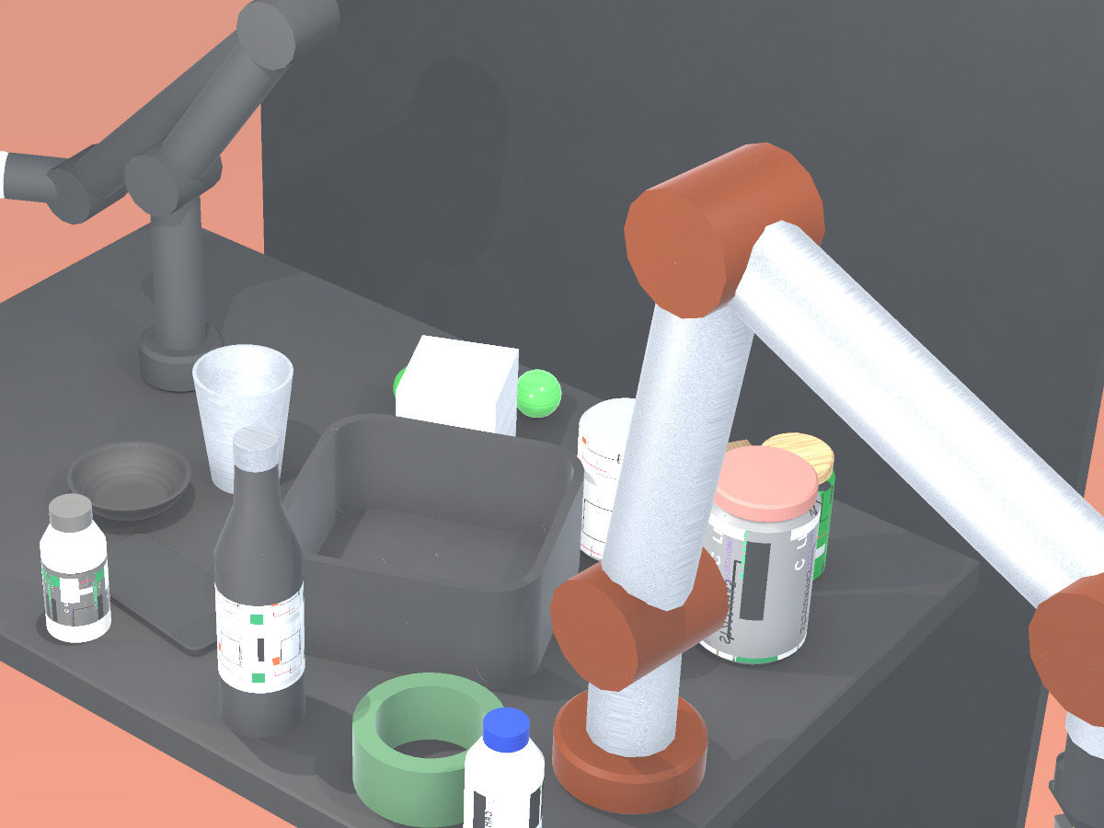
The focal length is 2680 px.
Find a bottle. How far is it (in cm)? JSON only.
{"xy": [74, 571], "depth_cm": 191.0}
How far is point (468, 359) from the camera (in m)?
2.126
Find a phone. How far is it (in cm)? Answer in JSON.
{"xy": [164, 592], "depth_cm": 198.5}
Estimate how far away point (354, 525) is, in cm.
207.3
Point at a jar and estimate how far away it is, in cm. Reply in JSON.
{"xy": [764, 552], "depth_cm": 189.0}
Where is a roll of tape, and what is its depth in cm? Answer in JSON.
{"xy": [413, 719], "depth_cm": 185.7}
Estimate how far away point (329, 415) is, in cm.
220.6
